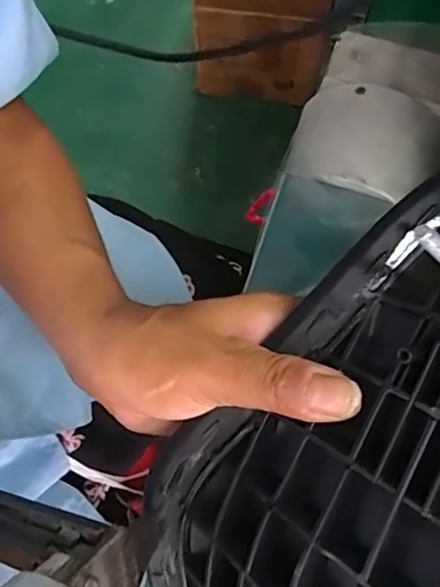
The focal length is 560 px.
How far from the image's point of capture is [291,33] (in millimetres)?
980

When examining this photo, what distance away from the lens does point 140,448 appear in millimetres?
433

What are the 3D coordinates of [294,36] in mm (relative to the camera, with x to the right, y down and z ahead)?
(137, -471, 982)

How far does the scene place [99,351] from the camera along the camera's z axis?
0.750 ft

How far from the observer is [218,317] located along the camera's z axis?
220 mm

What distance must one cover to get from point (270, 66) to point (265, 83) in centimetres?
6.0

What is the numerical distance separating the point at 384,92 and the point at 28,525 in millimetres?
296

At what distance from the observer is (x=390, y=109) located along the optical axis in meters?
0.33

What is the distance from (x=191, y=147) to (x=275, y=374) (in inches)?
42.00

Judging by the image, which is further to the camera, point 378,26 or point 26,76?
point 378,26

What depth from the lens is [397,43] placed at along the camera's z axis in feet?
1.12

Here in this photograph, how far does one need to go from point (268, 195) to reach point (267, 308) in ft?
1.37

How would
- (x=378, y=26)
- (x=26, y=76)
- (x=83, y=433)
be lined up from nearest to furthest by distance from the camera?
(x=26, y=76)
(x=378, y=26)
(x=83, y=433)

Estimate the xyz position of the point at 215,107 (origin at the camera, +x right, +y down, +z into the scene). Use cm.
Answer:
(-0.9, -42.0, 122.5)

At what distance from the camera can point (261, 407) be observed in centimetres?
20.4

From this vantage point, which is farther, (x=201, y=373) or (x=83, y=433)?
(x=83, y=433)

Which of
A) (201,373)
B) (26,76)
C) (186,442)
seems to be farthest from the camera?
(26,76)

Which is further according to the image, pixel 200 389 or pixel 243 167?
pixel 243 167

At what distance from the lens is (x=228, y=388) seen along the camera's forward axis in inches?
8.02

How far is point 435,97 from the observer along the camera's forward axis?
13.09 inches

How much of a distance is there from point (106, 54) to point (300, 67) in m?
0.43

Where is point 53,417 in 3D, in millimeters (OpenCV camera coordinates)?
(-115, 85, 396)

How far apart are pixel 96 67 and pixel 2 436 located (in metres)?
1.01
